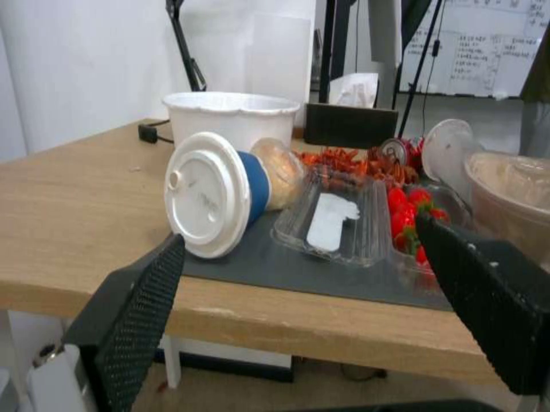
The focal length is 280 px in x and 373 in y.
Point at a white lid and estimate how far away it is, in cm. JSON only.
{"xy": [207, 190], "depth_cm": 24.0}
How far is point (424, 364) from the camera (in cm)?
19.9
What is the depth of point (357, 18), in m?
2.13
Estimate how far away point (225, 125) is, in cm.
36.9
